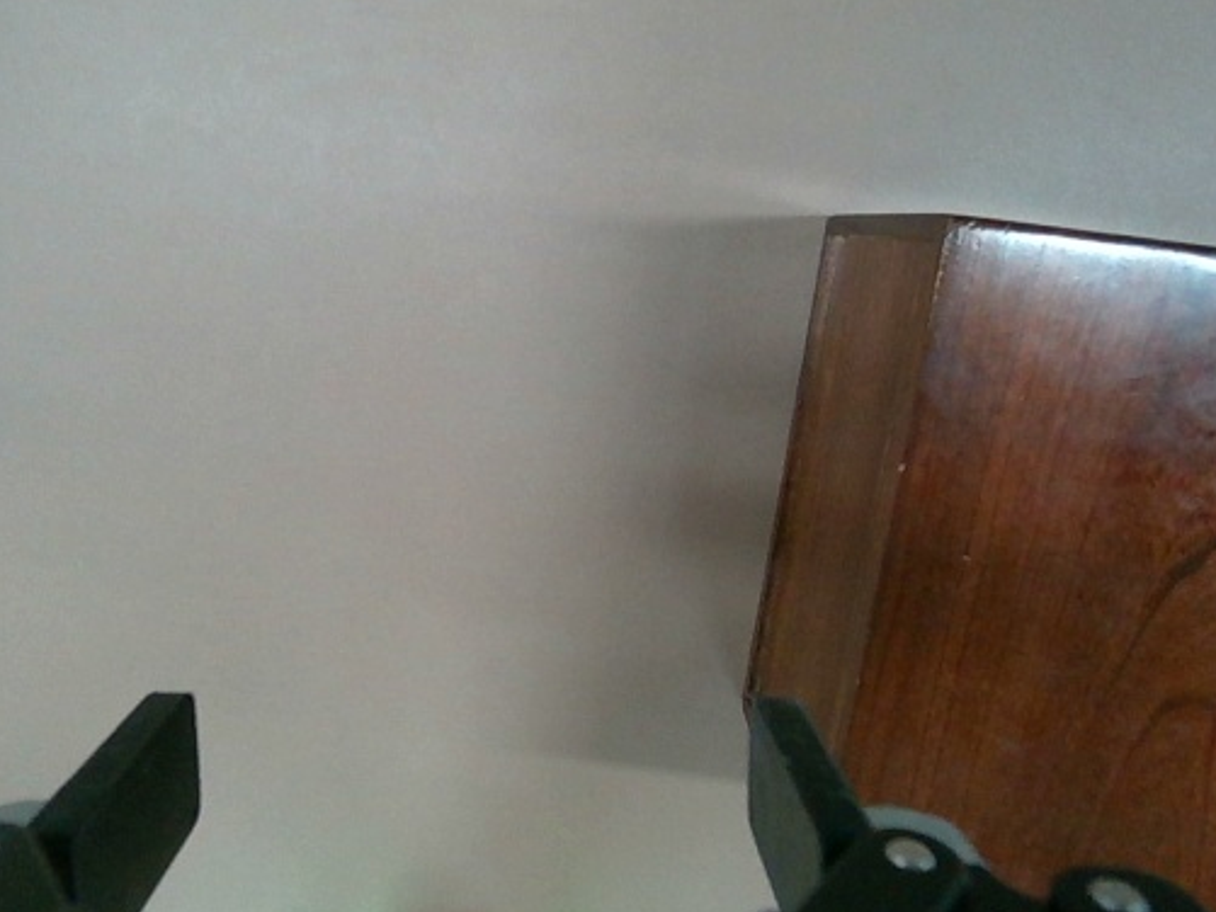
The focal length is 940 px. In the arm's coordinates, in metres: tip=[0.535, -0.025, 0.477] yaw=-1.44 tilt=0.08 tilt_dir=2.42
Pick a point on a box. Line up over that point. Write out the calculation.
Box: pixel (1059, 576)
Going straight down, the gripper lands at: (561, 382)
Error right in the image ~ 0.234 m
Error up in the image ~ -0.064 m
Image right, in the arm's axes = (cos(yaw), sin(yaw)) = (cos(-1.44), sin(-1.44)) = (0.130, -0.991)
Image up, in the arm's axes = (-sin(yaw), cos(yaw)) = (0.991, 0.130)
Move = error right * image right + error up * image up = 0.234 * (0.130, -0.991) + (-0.064) * (0.991, 0.130) = (-0.033, -0.240) m
New position = tip + move = (0.535, -0.025) + (-0.033, -0.240) = (0.502, -0.265) m
Length of the move = sqrt((-0.033)**2 + (-0.240)**2) = 0.242 m
Already lined up (within 0.02 m)? 0.242 >= 0.02, so no
